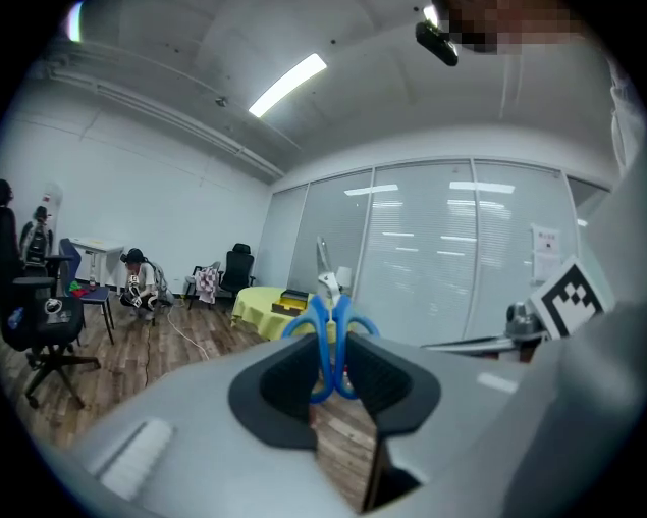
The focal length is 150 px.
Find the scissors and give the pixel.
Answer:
(330, 332)

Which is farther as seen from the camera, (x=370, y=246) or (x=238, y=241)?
(x=238, y=241)

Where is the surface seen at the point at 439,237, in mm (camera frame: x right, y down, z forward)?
(1053, -198, 1188)

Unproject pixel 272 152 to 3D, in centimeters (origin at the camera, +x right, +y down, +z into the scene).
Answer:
(-111.5, -231.3, 286.0)

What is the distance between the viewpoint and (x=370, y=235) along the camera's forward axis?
5.284 ft

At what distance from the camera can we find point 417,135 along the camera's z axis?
55.20 inches

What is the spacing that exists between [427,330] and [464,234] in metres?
0.917

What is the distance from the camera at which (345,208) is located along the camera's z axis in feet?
6.118

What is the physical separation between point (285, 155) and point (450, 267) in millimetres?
3584

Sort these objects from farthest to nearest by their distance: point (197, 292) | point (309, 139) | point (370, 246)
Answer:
point (309, 139) → point (197, 292) → point (370, 246)

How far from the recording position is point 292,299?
113.2 cm

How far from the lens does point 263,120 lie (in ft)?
5.897

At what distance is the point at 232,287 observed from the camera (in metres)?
2.414

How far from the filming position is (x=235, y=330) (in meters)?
1.780

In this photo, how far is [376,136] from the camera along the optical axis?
5.739 feet

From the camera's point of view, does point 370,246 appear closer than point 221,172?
Yes

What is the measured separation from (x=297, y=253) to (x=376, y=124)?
7.505 feet

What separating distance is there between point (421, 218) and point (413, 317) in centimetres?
93.9
